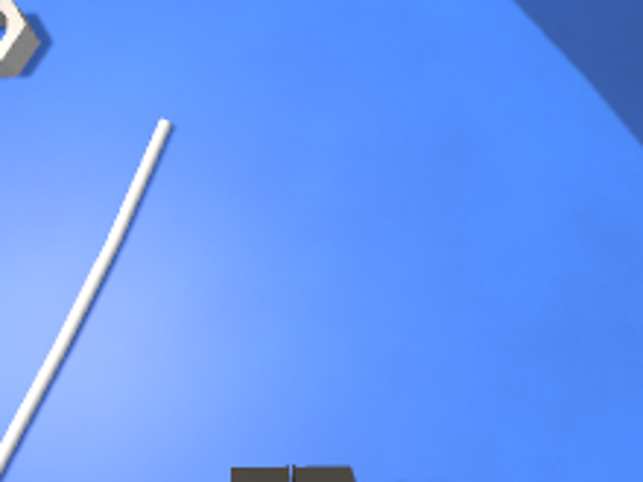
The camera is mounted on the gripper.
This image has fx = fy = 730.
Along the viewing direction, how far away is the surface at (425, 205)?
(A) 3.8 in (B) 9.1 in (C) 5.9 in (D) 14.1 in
B
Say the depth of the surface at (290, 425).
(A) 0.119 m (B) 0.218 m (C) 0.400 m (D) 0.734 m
B
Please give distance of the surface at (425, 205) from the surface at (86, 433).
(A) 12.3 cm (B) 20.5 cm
A
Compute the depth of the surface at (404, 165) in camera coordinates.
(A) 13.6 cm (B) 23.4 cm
B
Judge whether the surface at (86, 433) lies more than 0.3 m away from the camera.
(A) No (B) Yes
A
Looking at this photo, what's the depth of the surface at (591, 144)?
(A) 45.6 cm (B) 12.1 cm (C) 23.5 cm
C
